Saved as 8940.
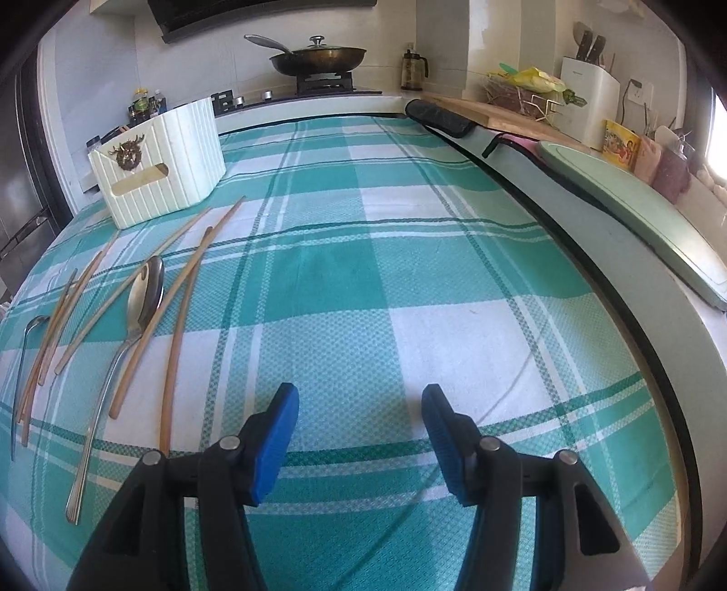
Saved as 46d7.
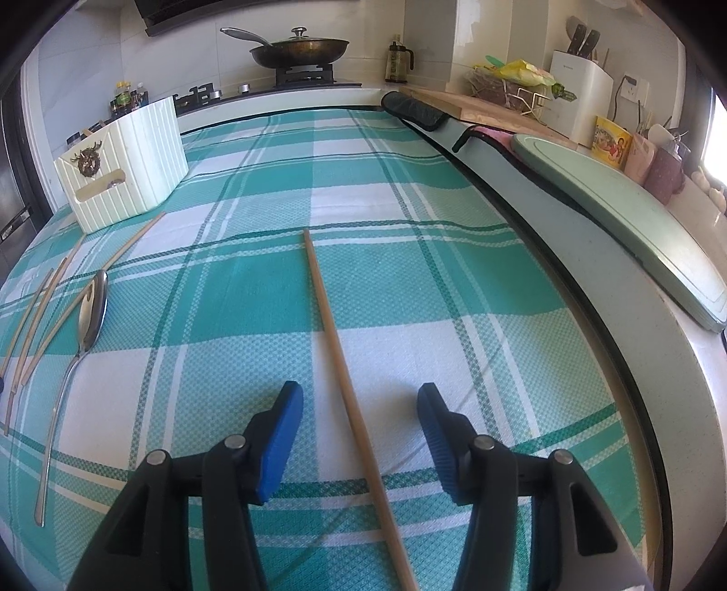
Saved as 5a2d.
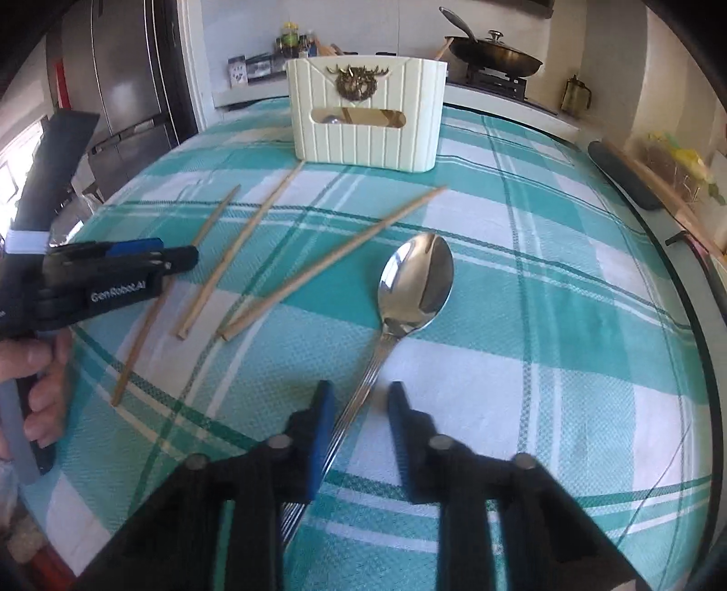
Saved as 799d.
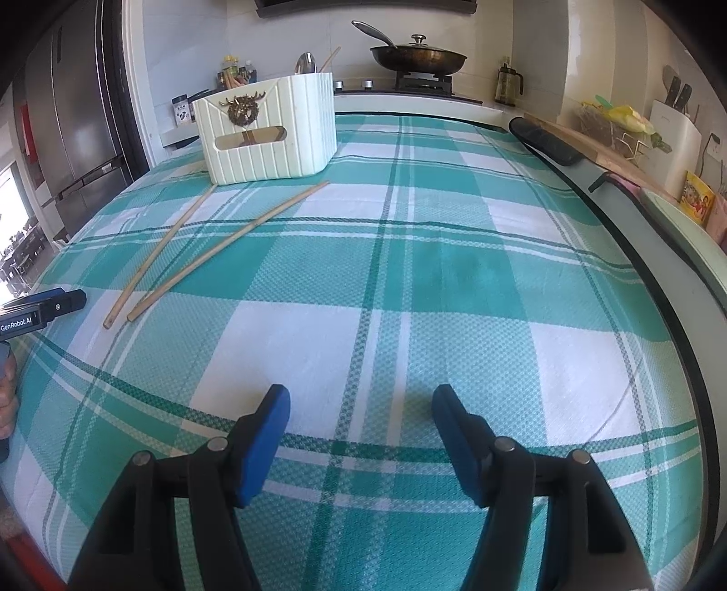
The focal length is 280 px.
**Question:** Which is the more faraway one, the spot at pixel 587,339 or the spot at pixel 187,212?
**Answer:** spot at pixel 187,212

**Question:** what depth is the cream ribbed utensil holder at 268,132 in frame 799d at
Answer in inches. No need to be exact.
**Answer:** 10

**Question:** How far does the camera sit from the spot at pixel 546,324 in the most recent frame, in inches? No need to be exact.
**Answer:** 6

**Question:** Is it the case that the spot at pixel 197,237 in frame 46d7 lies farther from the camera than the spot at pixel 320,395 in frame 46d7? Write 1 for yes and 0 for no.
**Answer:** 1

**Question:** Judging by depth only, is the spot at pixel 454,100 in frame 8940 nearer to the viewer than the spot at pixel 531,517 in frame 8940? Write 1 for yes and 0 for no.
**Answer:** 0

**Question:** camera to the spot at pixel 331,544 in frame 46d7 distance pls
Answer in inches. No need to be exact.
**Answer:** 3

